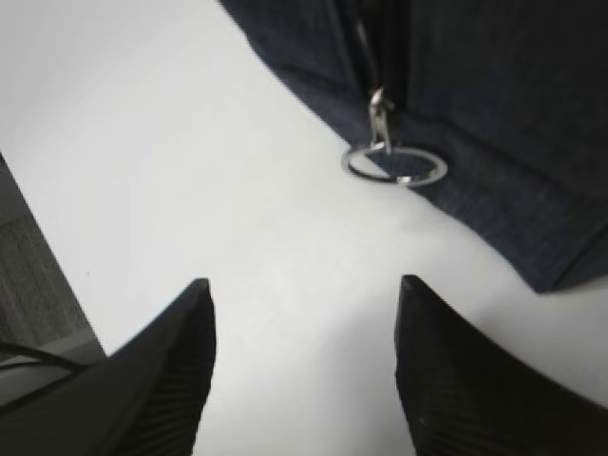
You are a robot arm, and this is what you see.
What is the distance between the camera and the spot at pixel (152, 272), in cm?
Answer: 23.4 centimeters
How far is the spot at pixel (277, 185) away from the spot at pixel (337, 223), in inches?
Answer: 1.4 inches
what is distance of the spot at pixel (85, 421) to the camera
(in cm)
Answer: 6.3 centimeters
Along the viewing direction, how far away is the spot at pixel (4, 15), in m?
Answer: 0.308 meters
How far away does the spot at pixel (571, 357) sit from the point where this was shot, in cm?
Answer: 16.7 centimeters
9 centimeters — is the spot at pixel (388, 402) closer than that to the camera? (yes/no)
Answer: no
